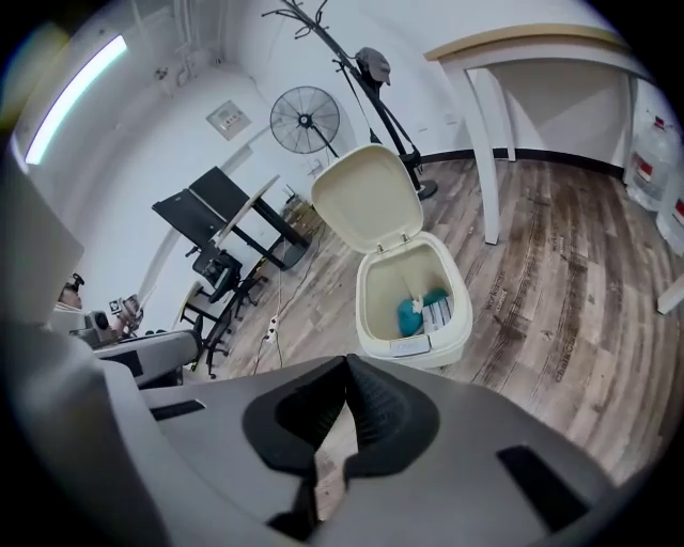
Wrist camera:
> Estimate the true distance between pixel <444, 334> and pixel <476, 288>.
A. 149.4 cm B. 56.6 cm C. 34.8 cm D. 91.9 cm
B
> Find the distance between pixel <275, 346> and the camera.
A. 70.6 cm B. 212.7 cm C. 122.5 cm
C
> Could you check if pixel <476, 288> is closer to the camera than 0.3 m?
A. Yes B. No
B
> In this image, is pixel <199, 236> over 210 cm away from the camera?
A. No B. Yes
A
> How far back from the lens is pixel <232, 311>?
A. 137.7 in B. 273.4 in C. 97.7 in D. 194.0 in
C
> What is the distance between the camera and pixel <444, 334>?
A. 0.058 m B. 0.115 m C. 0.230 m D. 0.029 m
C
